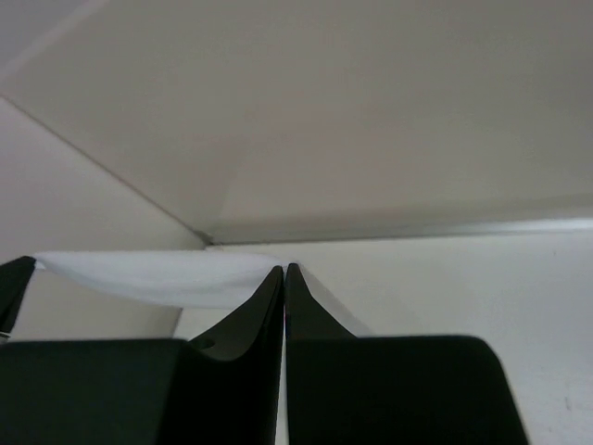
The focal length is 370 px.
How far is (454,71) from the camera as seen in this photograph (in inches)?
14.86

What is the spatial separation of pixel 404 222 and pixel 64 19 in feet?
1.967

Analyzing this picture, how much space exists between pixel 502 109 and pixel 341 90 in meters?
0.184

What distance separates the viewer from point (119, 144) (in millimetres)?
678

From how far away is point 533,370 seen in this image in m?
0.478

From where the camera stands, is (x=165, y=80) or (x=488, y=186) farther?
(x=488, y=186)

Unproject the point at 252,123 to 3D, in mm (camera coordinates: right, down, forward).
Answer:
(-66, -148, 529)

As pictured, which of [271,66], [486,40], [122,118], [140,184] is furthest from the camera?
[140,184]

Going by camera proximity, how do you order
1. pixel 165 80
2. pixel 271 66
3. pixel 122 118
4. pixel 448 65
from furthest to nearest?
pixel 122 118, pixel 165 80, pixel 271 66, pixel 448 65

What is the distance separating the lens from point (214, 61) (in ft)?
1.449

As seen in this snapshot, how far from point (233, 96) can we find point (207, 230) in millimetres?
539

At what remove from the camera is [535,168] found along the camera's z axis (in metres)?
0.478

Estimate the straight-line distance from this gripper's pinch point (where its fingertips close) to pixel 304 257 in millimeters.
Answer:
628

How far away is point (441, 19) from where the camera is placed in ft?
1.092

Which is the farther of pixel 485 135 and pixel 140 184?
pixel 140 184

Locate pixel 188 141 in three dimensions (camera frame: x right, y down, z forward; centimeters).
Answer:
(-18.4, -14.1, 61.0)

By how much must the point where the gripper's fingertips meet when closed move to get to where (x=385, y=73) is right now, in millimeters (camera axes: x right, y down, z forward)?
(102, -187, 251)

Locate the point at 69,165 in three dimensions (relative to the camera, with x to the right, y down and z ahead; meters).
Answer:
(-0.480, -0.127, 0.759)

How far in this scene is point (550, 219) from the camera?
1.833 ft

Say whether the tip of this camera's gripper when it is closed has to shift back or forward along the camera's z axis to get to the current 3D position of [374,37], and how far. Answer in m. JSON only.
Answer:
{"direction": "forward", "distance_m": 0.215}

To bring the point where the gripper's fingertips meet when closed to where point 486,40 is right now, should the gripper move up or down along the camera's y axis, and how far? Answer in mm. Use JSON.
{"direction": "up", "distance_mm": 194}

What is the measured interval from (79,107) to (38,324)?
0.425m

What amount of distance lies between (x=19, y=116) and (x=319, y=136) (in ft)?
1.927

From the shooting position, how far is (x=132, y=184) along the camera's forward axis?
83.3cm

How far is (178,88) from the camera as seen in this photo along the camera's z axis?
19.64 inches

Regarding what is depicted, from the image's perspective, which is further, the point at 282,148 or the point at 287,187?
the point at 287,187

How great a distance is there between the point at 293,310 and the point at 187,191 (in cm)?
73.6
